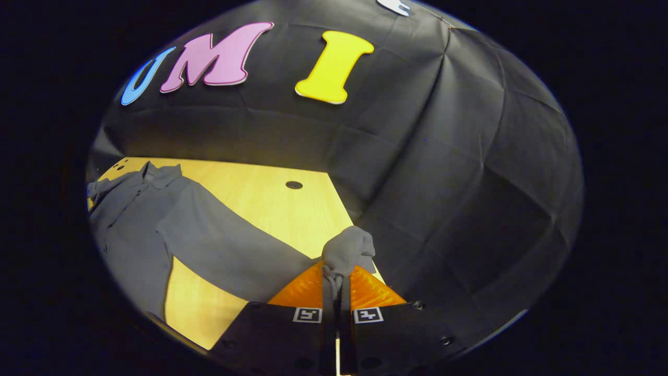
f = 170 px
Estimate how far from the lens the wooden table at (x=261, y=193) is. Reply in plain English. -> In camera coordinates, the wooden table at (x=261, y=193) has a depth of 0.413 m.
Estimate how far from the lens the spot at (x=453, y=213) is. Reply in plain English. -> In camera coordinates, the spot at (x=453, y=213) has a depth of 0.434 m.
Estimate how far from the lens the spot at (x=417, y=122) is. Reply in plain English. -> In camera coordinates, the spot at (x=417, y=122) has a depth of 0.519 m.
Estimate how far from the lens the spot at (x=387, y=242) is. Reply in plain English. -> In camera coordinates, the spot at (x=387, y=242) has a depth of 0.629 m.
